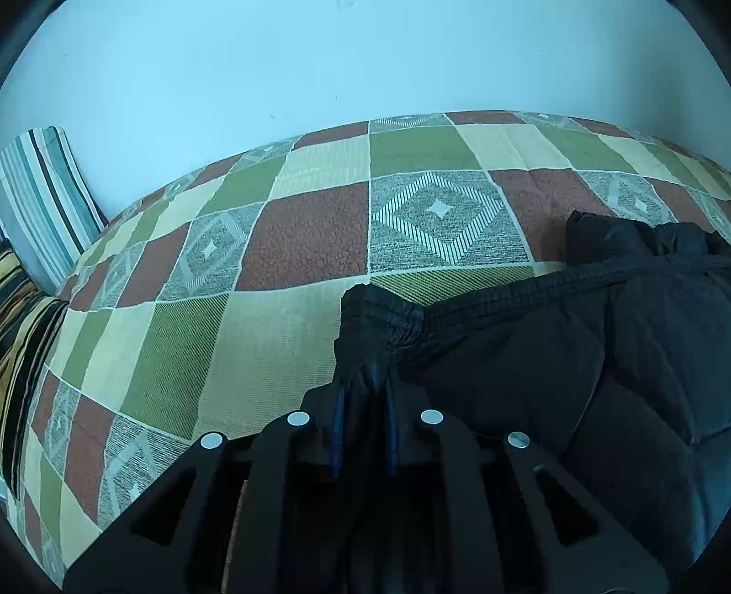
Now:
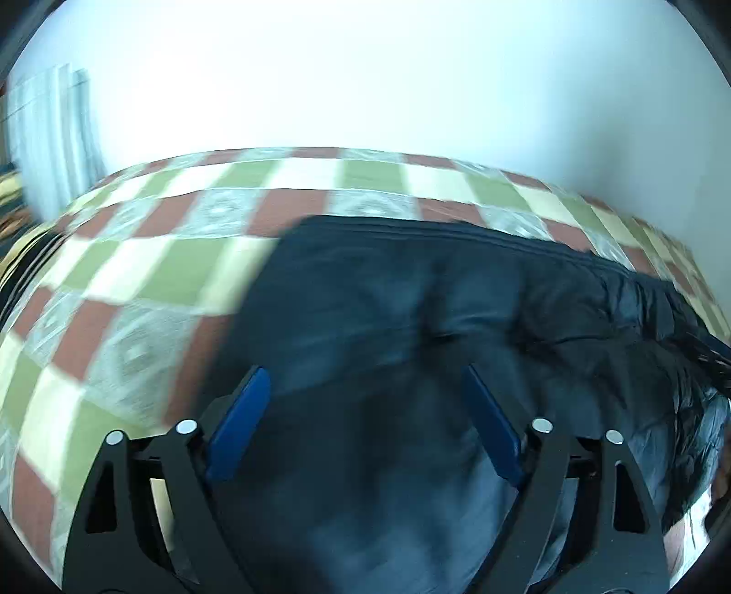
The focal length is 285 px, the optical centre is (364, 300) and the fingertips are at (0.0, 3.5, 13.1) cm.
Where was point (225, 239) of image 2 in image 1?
[223, 299]
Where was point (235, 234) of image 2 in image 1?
[231, 287]
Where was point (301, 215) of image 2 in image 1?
[327, 238]
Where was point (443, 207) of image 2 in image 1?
[533, 180]
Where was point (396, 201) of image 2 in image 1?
[466, 182]
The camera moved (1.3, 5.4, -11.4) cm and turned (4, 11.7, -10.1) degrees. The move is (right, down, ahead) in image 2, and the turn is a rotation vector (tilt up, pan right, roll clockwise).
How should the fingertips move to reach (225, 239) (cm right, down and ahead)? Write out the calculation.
Same point in image 1: (223, 299)
Lens distortion: large, but it mostly cancels out here
Corrected for the turn = (223, 299) rotated by (-4, -11.7, 10.1) degrees = (143, 286)
Disparity in x = 143 - 225 = -82 px
Pixels from centre = 143 - 364 = -221 px
Depth = (focal length × move right - pixels from centre × move ahead) / disparity = (285 × 1.3 - (-221) × (-11.4)) / (-82) = (370.5 - 2519.4) / (-82) = -2148.9 / (-82) = 26.2 cm
Right of the camera ≈ -14.2 cm
Down from the camera ≈ -6.2 cm
Offset = (right, down, depth) - fingertips = (-14.2, -6.2, 26.2) - (0.0, 3.5, 13.1) = (-14.2, -9.7, 13.1) cm
Between the fingers? no
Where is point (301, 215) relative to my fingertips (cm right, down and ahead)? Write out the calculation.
Same point in image 1: (327, 238)
Lens distortion: too large to triangulate
Depth by eye ≈ 29.4 cm
Right of the camera ≈ -6.9 cm
Down from the camera ≈ -9.2 cm
Offset = (right, down, depth) - fingertips = (-6.9, -9.2, 29.4) - (0.0, 3.5, 13.1) = (-6.9, -12.7, 16.3) cm
Between the fingers? no
